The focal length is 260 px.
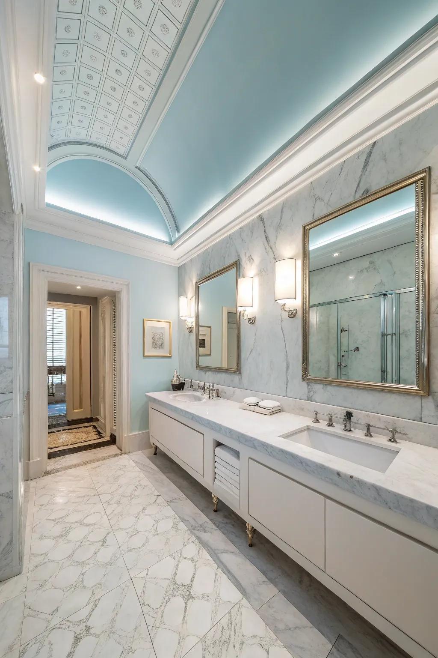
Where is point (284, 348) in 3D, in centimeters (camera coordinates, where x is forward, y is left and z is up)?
(214, -54, -17)

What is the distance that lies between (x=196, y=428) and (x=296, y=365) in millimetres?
986

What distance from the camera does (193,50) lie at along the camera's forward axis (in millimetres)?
1564

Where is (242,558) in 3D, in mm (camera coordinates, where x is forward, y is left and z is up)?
(1605, -148, -1428)

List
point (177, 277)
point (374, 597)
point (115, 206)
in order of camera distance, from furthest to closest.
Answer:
point (177, 277)
point (115, 206)
point (374, 597)

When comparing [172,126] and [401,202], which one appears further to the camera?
[172,126]

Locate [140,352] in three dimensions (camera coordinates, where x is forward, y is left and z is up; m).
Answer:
(3.38, 1.02, -0.31)

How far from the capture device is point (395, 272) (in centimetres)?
152

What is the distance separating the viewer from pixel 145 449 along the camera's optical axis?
336 cm

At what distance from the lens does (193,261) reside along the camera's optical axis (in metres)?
3.46

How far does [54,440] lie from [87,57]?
4.18 m

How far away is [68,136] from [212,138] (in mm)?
1299

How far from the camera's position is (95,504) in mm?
2172

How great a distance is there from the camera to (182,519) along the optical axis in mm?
1967

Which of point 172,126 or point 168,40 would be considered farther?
point 172,126

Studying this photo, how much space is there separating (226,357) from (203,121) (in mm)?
2075

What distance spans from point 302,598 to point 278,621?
19cm

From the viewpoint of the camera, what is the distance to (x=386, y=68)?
1305 mm

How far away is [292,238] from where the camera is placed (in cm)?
211

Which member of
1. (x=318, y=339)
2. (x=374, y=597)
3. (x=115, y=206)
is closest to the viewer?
(x=374, y=597)

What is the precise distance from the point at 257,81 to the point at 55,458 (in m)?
4.09

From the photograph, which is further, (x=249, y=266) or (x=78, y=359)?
(x=78, y=359)

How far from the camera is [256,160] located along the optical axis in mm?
2137
